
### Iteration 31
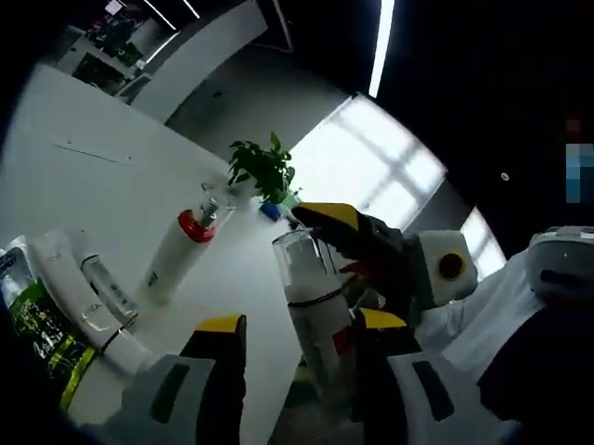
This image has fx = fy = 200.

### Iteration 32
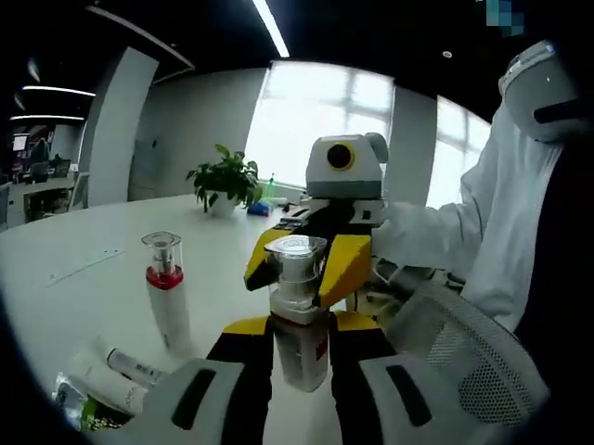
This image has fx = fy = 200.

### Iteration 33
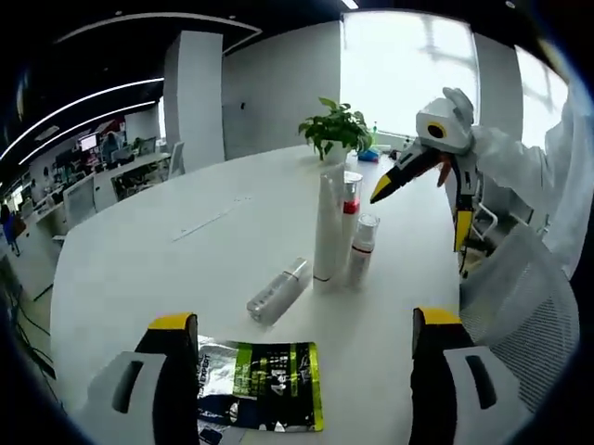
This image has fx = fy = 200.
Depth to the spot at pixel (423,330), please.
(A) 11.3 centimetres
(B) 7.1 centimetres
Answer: (B)
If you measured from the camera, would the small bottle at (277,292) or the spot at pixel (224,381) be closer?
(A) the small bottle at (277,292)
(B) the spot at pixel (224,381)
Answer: (B)
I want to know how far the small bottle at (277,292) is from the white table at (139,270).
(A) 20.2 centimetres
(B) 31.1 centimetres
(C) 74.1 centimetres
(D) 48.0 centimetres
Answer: (B)
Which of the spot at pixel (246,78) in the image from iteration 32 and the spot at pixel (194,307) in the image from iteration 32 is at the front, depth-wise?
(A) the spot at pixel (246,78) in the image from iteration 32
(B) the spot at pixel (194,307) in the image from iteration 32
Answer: (B)
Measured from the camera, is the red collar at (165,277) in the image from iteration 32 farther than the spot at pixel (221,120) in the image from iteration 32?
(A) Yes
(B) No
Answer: (B)
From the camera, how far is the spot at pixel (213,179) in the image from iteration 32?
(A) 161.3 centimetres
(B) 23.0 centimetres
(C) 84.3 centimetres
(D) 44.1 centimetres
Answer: (C)
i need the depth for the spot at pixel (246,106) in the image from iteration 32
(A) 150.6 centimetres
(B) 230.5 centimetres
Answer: (B)
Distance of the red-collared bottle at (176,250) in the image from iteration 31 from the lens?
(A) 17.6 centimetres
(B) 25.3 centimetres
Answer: (A)
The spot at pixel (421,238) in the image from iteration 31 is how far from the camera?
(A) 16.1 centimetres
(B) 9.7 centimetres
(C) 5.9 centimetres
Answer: (A)
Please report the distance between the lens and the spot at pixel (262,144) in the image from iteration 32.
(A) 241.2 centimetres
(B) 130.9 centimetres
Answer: (A)
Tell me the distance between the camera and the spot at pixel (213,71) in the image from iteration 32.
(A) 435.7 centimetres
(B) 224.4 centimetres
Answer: (B)
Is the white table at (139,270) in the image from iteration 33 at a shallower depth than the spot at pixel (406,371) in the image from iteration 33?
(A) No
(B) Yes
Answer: (A)
